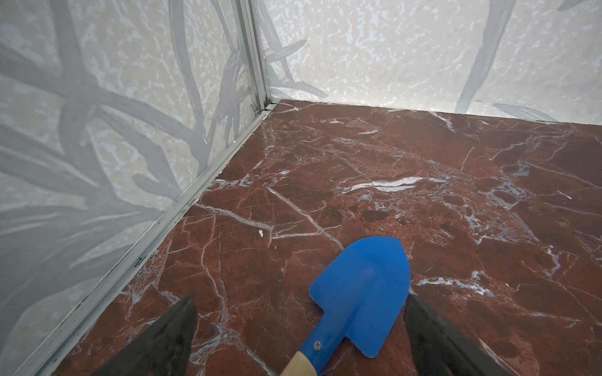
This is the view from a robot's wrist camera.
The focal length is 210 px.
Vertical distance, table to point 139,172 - 0.019 m.
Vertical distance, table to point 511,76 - 0.044 m.
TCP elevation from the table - 0.082 m.
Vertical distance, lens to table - 0.184 m.
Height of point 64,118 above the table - 0.102 m.
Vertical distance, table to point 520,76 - 0.045 m.
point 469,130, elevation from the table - 0.000 m.
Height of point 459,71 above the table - 0.048 m.
